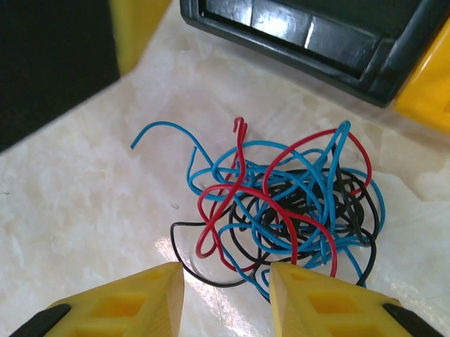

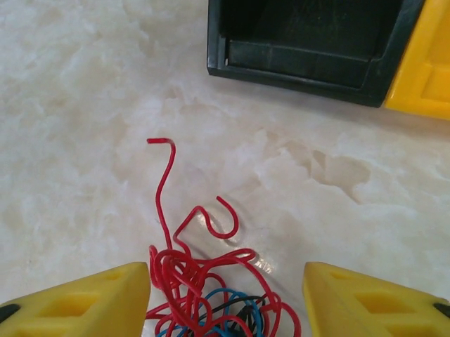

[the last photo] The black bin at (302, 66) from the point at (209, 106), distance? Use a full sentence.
Between the black bin at (302, 66) and the point at (209, 106), the distance is 3.2 inches.
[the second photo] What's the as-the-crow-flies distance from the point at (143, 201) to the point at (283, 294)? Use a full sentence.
The distance of the point at (143, 201) from the point at (283, 294) is about 4.6 inches.
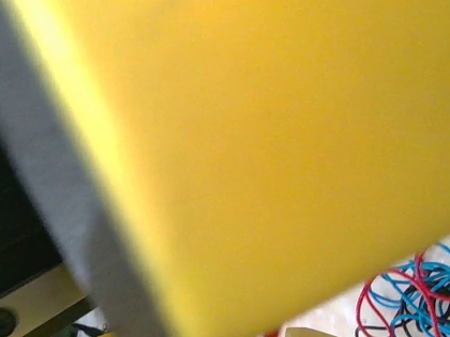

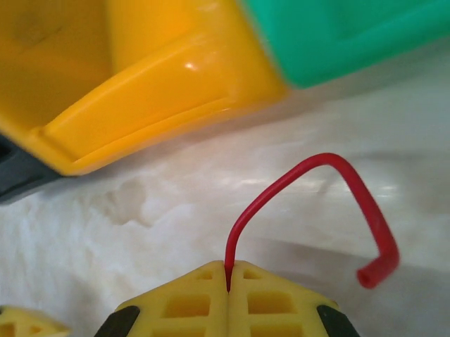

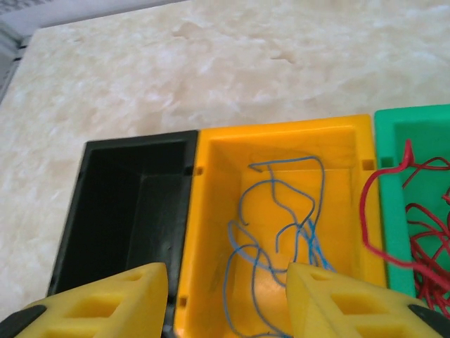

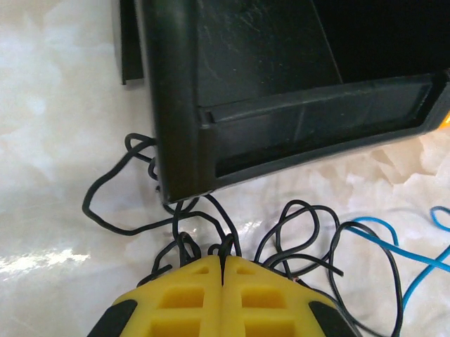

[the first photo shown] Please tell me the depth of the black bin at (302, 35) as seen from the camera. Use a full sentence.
The distance between the camera and the black bin at (302, 35) comes out to 4.9 inches.
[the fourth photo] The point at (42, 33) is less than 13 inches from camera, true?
Yes
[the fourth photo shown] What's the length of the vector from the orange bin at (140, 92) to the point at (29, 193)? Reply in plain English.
Straight-line distance, the orange bin at (140, 92) to the point at (29, 193): 5.6 inches.
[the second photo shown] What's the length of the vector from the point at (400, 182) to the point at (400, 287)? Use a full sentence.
Going straight from the point at (400, 182) to the point at (400, 287) covers 4.9 inches.
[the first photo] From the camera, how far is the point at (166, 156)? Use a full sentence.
The point at (166, 156) has a depth from the camera of 7.2 inches.
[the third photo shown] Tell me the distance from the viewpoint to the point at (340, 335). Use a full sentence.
The point at (340, 335) has a depth from the camera of 10.7 inches.
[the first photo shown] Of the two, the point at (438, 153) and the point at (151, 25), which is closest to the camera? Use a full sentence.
Of the two, the point at (438, 153) and the point at (151, 25), the one nearest the camera is the point at (151, 25).
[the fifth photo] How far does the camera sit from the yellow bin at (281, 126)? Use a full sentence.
The yellow bin at (281, 126) has a depth from the camera of 7.6 inches.
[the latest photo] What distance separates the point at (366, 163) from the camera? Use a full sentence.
In camera coordinates, the point at (366, 163) has a depth of 5.6 inches.
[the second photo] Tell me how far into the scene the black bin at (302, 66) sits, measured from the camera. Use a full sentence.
The camera is separated from the black bin at (302, 66) by 6.8 inches.
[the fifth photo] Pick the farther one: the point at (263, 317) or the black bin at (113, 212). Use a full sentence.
Given the point at (263, 317) and the black bin at (113, 212), the farther one from the lens is the black bin at (113, 212).
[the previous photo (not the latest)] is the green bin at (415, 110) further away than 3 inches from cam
Yes
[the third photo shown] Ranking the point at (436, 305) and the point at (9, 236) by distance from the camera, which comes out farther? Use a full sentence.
Checking the point at (436, 305) against the point at (9, 236), the farther from the camera turns out to be the point at (436, 305).
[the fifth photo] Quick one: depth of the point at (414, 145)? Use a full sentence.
The depth of the point at (414, 145) is 7.1 inches.
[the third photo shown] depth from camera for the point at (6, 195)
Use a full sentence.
Judging by eye, the point at (6, 195) is 2.9 inches from the camera.
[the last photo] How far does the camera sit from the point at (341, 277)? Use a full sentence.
Judging by eye, the point at (341, 277) is 4.9 inches from the camera.
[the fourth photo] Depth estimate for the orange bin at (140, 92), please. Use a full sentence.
The distance between the lens and the orange bin at (140, 92) is 3.6 inches.
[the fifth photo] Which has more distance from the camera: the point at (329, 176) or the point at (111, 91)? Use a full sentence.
In terms of distance to the camera, between the point at (111, 91) and the point at (329, 176) the larger belongs to the point at (111, 91).
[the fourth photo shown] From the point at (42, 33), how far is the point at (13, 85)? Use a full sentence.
distance from the point at (42, 33) to the point at (13, 85) is roughly 1.3 inches
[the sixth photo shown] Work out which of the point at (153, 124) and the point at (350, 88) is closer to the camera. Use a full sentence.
When the point at (153, 124) and the point at (350, 88) are compared by distance to the camera, the closer is the point at (153, 124).
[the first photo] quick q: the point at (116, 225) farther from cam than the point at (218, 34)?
Yes
